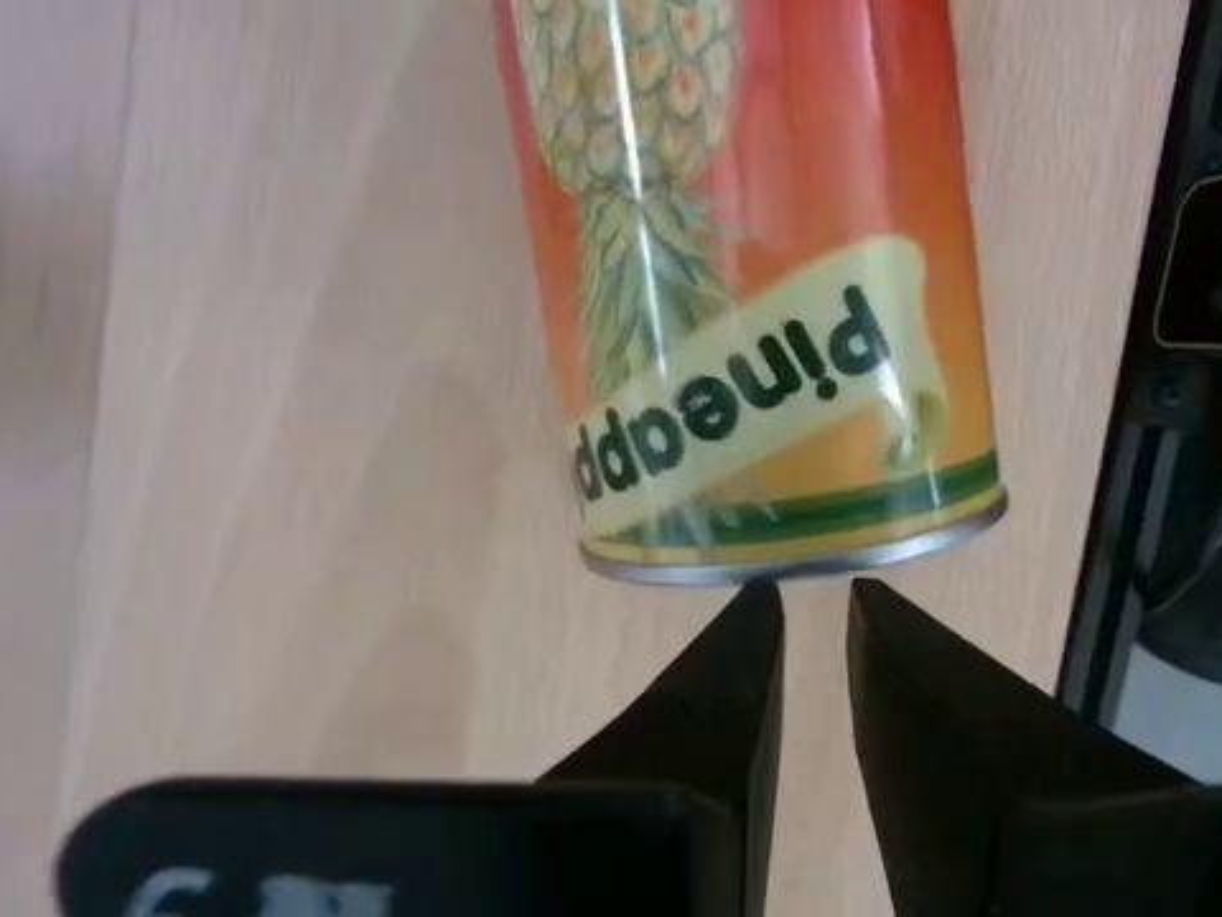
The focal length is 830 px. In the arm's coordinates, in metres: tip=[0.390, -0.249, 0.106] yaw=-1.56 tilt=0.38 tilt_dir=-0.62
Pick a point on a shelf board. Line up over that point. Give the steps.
Shelf board: pixel (296, 383)
Where the gripper would land: (717, 549)
Error right in the picture ≈ -0.078 m
Error up in the picture ≈ 0.033 m
Picture right, in the arm's axes = (cos(yaw), sin(yaw)) = (cos(-1.56), sin(-1.56)) = (0.011, -1.000)
Picture up, in the arm's axes = (-sin(yaw), cos(yaw)) = (1.000, 0.011)
Move = error right × picture right + error up × picture up = -0.078 × (0.011, -1.000) + 0.033 × (1.000, 0.011) = (0.032, 0.078) m
Goal = tip + move = (0.390, -0.249) + (0.032, 0.078) = (0.422, -0.171) m
Distance to move = √(0.032² + 0.078²) = 0.084 m
Lined up before the move (within 0.02 m)? 0.084 ≥ 0.02, so no
